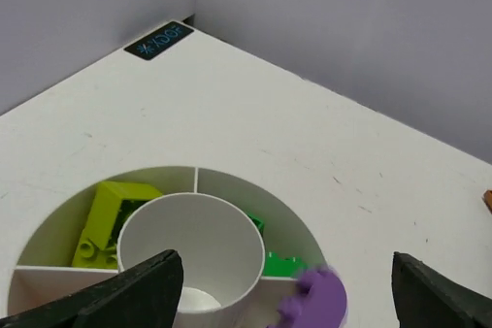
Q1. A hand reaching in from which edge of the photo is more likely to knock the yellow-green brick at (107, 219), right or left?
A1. left

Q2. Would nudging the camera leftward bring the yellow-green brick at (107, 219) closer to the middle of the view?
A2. yes

